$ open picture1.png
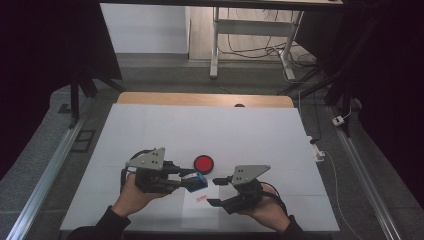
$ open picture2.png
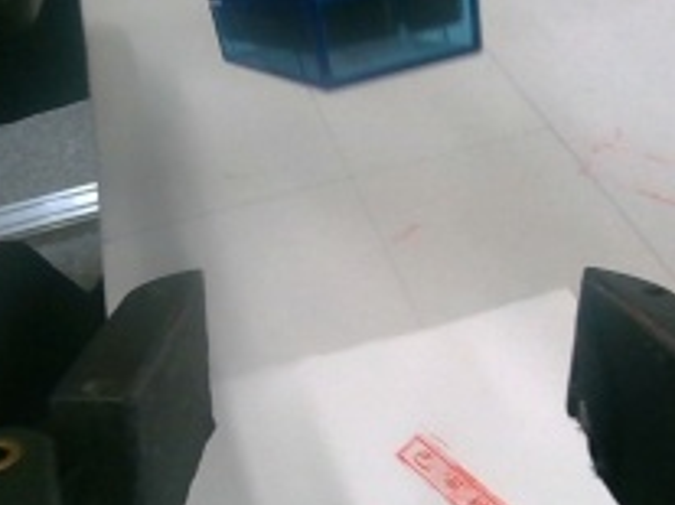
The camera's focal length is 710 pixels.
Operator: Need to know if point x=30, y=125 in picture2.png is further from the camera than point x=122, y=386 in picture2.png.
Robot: Yes
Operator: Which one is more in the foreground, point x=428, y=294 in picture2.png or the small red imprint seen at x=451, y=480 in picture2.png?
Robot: small red imprint seen at x=451, y=480 in picture2.png
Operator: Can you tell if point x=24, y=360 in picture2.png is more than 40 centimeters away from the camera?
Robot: No
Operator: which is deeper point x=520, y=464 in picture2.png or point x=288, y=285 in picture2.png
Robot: point x=288, y=285 in picture2.png
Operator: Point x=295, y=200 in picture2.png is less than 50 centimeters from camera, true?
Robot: Yes
